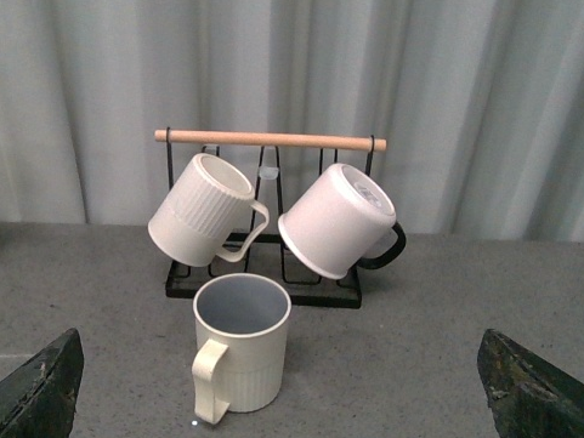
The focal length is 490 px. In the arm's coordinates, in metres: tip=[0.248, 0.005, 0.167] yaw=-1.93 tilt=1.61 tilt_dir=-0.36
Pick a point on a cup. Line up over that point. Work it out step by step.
Cup: pixel (242, 343)
Going straight down, the gripper lands: below the picture
Gap right in the picture ≈ -0.004 m
Gap up in the picture ≈ 0.216 m
Picture right, in the arm's axes = (cos(yaw), sin(yaw)) = (cos(-1.93), sin(-1.93)) = (-0.352, -0.936)
Picture up, in the arm's axes = (-sin(yaw), cos(yaw)) = (0.936, -0.352)
Move = gap right · picture right + gap up · picture up = -0.004 · (-0.352, -0.936) + 0.216 · (0.936, -0.352) = (0.204, -0.072) m
Goal = tip + move = (0.248, 0.005) + (0.204, -0.072) = (0.452, -0.067) m
Distance to move = √(0.204² + (-0.072)²) = 0.216 m
Already lined up (within 0.02 m)? 0.216 ≥ 0.02, so no
